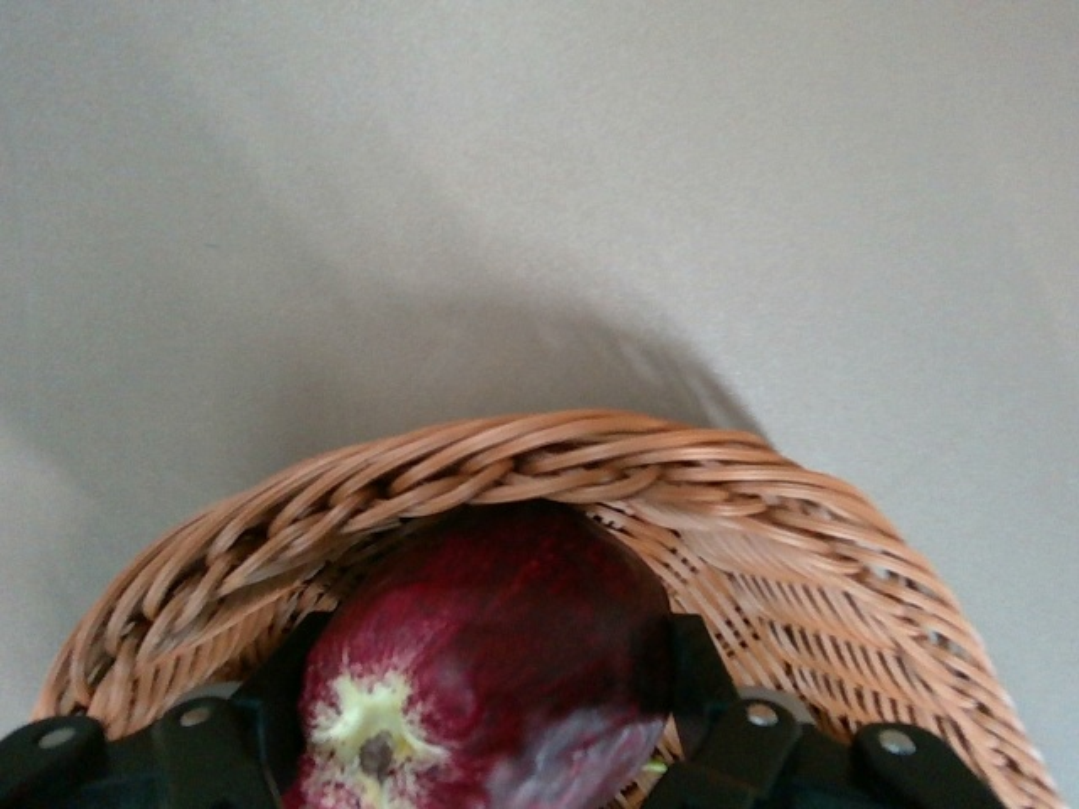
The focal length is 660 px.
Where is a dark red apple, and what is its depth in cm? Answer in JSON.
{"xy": [493, 669], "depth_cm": 11.5}
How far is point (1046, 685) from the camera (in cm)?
24.3
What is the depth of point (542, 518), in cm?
14.1
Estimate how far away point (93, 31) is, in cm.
15.1
